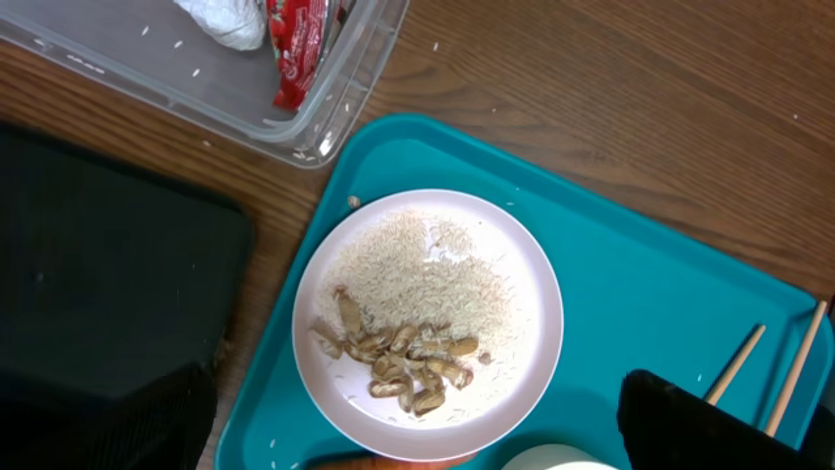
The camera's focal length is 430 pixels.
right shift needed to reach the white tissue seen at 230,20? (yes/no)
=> No
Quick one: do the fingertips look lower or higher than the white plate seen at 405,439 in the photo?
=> Higher
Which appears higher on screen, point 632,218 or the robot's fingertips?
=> Point 632,218
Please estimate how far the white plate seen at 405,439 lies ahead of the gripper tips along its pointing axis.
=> Approx. 0.132 m
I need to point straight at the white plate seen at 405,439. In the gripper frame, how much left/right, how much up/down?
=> 0.009 m to the left and 0.185 m down
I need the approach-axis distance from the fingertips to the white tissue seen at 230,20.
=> Approx. 0.211 m
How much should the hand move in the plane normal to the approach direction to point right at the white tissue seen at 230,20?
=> 0.112 m to the left and 0.078 m up
